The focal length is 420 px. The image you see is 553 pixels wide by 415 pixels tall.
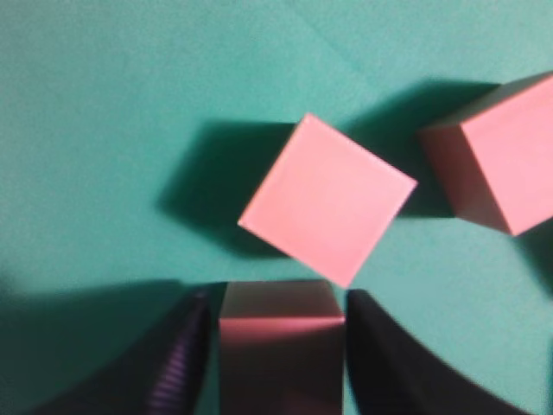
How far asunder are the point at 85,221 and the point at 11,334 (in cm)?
4.1

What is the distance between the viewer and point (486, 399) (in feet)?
0.226

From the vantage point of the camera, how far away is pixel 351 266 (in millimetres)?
100

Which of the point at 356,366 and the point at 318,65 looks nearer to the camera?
the point at 356,366

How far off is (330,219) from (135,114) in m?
0.066

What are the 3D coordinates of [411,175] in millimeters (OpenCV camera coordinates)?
(41, -5, 129)

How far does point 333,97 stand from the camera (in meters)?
0.127

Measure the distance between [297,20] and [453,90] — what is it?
0.166ft

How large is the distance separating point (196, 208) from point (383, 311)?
6.0 centimetres

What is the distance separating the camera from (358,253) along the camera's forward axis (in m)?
0.100

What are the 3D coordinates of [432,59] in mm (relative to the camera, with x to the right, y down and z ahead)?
(46, -39, 127)

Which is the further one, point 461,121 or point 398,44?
point 398,44

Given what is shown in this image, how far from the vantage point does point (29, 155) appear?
12.3 centimetres

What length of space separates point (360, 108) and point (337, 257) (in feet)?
0.163

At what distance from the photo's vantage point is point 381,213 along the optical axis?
0.099 meters

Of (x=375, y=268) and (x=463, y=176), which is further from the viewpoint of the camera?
(x=375, y=268)

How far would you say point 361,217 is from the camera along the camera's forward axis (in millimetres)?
99

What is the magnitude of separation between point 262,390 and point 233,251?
40mm

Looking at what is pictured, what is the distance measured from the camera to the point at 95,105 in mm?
123

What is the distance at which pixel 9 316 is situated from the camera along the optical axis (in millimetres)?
127

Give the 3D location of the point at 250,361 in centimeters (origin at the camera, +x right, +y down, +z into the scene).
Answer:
(-0.7, 4.0, 10.0)
